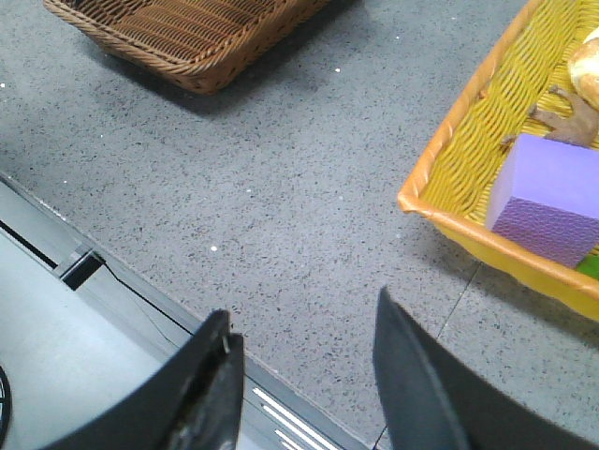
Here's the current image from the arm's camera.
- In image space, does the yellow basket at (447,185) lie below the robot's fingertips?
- No.
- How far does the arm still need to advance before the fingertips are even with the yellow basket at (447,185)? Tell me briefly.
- 21.8 centimetres or so.
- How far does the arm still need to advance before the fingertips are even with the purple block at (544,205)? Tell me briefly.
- 16.8 centimetres or so.
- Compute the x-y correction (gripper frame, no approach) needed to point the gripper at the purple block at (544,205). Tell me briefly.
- It's 14.5 centimetres right and 2.3 centimetres down.
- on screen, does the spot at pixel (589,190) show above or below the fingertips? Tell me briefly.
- In the picture, the spot at pixel (589,190) is above the fingertips.
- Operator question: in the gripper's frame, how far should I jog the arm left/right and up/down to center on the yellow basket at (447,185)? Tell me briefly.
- Move the gripper 10.3 centimetres right and 2.5 centimetres down.
